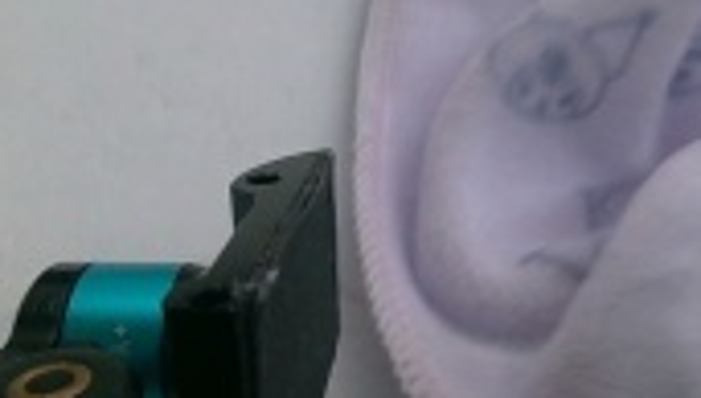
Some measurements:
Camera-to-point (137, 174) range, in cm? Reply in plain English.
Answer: I'd estimate 15.0cm.
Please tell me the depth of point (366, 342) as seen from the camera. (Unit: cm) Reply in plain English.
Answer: About 13.0cm.
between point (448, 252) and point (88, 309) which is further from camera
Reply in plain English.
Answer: Point (448, 252) is farther.
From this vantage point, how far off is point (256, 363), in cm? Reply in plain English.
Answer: 7.2cm from the camera.
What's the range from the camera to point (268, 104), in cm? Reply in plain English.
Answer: That's 16.4cm.
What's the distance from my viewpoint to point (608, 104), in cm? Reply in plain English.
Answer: Close to 14.8cm.
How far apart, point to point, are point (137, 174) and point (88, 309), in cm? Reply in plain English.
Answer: Close to 7.2cm.
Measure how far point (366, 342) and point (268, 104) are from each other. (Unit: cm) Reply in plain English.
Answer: Roughly 5.3cm.
